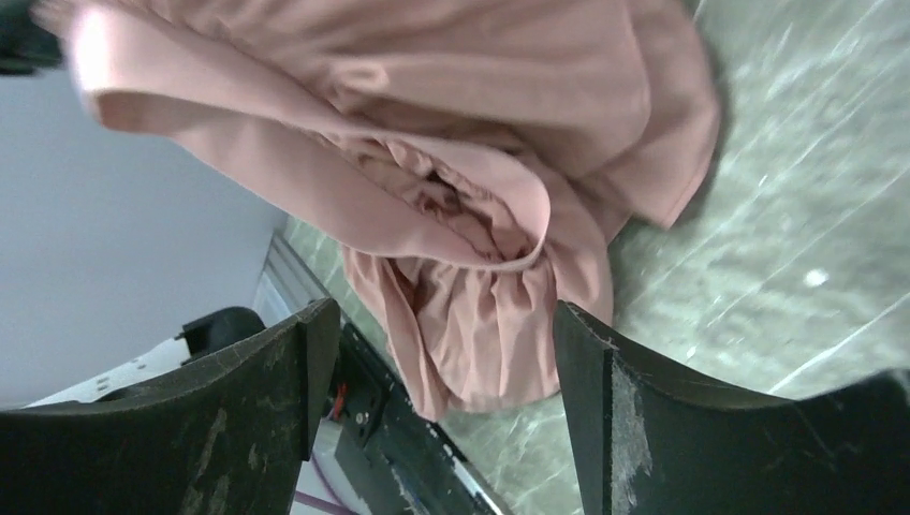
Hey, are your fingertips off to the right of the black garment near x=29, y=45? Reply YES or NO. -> YES.
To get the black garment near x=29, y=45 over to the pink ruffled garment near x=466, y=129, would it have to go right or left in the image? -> Right.
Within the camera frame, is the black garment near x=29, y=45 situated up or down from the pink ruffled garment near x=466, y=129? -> Up.
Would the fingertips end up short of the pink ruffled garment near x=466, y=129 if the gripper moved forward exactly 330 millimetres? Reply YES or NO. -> NO.
